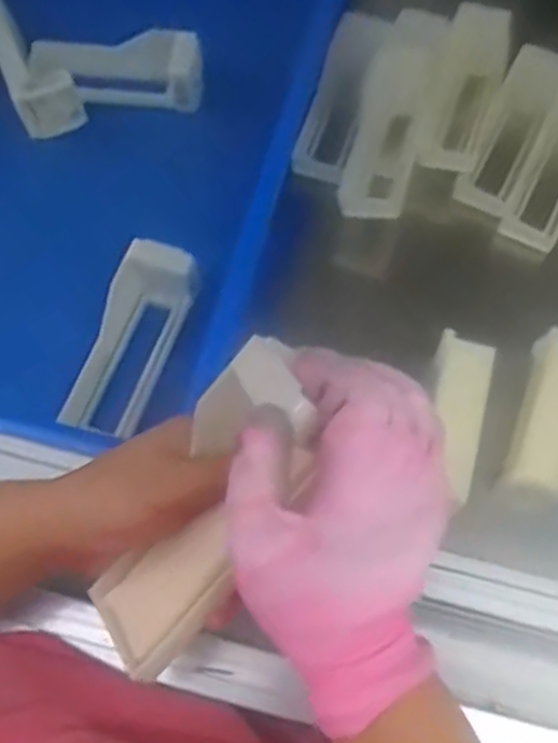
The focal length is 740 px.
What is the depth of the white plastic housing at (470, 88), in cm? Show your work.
Edges: (484, 5), (448, 171)
Real size ≈ 15.3 cm
Size in pixels = √((484 - 448)² + (171 - 5)²) = 170 px
Distance from the camera = focal length × real size / size in pixels = 740 × 15.3 / 170 = 66.6 cm
